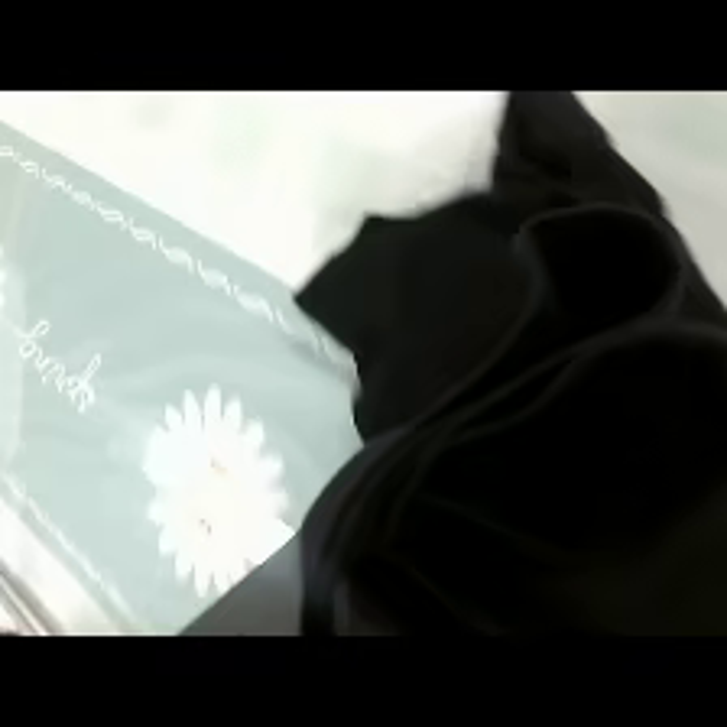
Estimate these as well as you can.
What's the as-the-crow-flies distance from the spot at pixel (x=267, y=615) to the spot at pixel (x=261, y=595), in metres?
roughly 0.011 m
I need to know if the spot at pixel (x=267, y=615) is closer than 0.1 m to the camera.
no
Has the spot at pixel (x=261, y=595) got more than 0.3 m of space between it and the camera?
no
